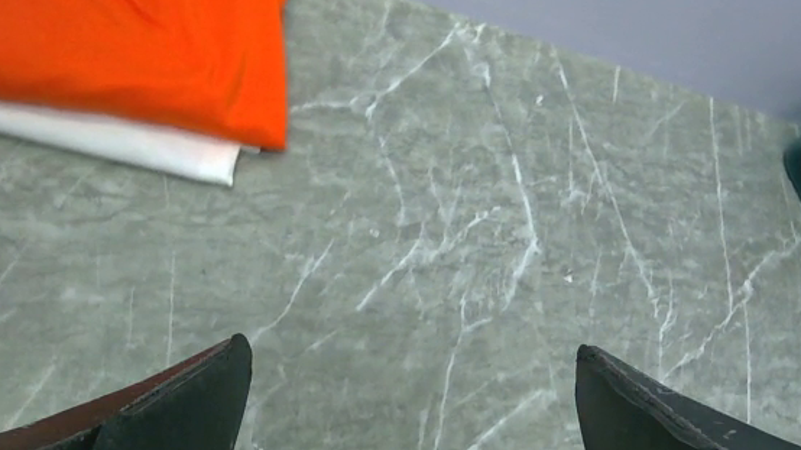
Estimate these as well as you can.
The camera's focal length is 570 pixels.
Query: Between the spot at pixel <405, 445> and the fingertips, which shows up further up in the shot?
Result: the fingertips
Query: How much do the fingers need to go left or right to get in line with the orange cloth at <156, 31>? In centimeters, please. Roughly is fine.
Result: 18 left
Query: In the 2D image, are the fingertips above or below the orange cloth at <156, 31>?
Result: below
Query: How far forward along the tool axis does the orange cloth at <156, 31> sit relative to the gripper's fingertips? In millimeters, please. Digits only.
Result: 287
